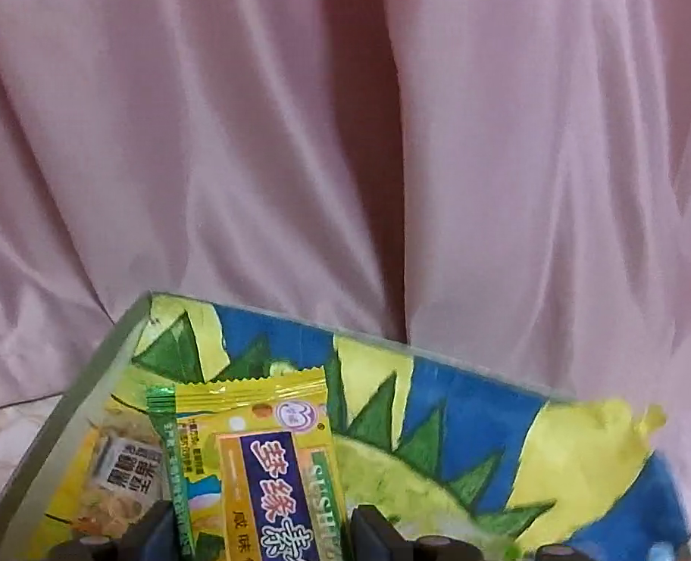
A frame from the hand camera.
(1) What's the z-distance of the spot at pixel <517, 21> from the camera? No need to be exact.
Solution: 32 centimeters
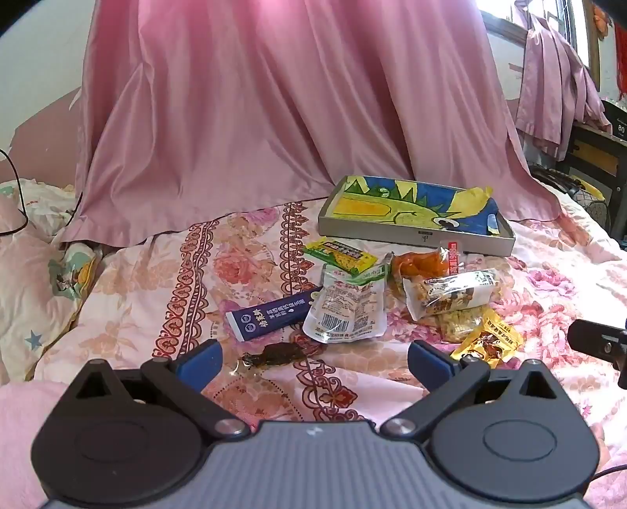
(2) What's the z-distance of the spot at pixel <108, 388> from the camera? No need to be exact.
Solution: 6 centimeters
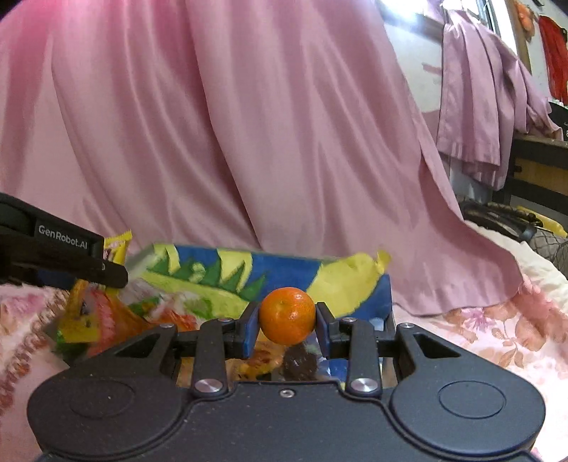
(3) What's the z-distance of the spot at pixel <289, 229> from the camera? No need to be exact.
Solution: 41 centimeters
